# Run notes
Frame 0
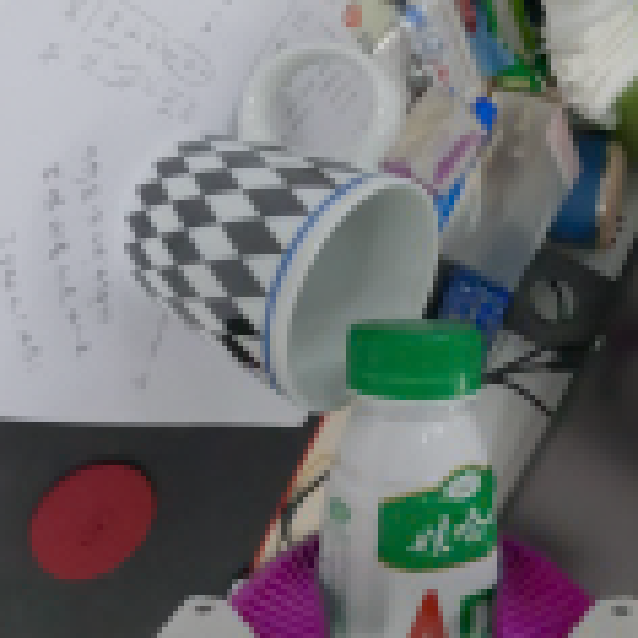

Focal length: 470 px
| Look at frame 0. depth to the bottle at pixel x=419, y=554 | 3.7 inches. |
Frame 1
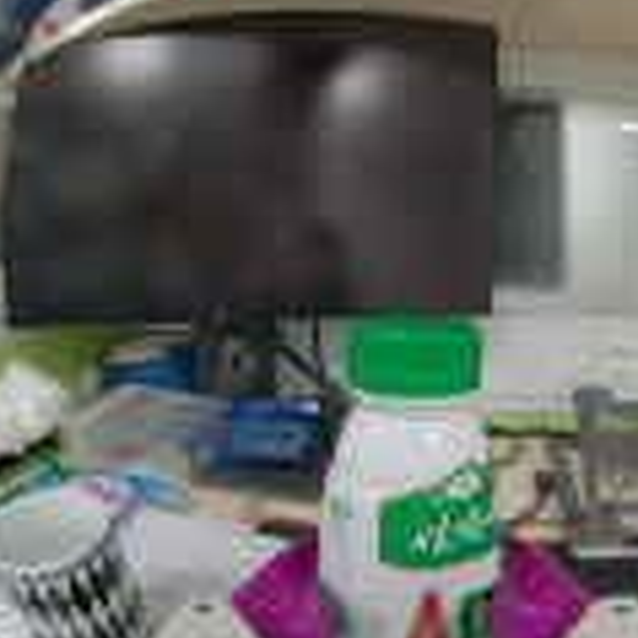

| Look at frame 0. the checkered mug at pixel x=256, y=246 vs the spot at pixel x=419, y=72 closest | The checkered mug at pixel x=256, y=246. |
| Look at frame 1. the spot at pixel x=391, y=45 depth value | 16.9 inches. |
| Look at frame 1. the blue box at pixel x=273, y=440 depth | 18.3 inches. |
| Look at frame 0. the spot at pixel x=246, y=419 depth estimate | 11.4 inches. |
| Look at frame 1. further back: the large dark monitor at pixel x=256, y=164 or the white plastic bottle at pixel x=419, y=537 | The large dark monitor. |
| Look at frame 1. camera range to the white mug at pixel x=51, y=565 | 6.1 inches. |
